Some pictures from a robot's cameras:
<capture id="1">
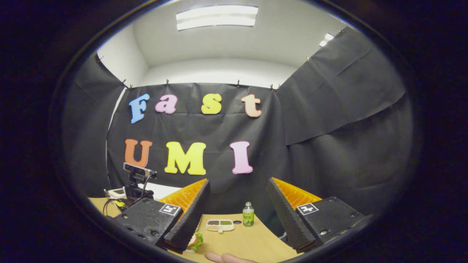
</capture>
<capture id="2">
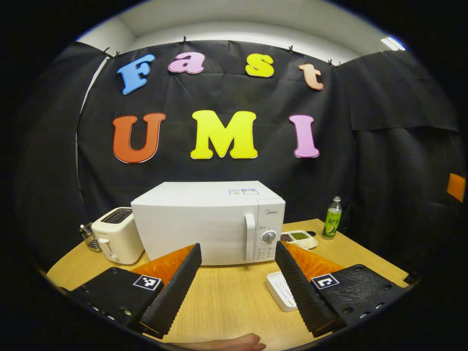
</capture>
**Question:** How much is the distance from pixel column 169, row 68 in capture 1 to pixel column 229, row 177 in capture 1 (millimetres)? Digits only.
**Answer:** 1927

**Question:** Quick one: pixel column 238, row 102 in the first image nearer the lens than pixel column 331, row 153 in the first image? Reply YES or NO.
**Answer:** NO

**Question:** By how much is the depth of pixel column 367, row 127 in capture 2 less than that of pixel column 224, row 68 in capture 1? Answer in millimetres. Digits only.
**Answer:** 821

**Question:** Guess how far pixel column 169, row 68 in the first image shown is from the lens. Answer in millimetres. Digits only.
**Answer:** 1363

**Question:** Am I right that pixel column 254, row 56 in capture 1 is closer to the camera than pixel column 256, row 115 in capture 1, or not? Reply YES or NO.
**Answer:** NO

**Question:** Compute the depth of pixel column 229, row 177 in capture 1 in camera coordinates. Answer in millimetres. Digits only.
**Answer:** 870

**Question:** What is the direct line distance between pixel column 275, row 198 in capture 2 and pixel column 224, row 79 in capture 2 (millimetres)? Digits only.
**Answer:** 773

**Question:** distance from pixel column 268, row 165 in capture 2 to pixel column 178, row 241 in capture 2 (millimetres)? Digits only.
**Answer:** 593

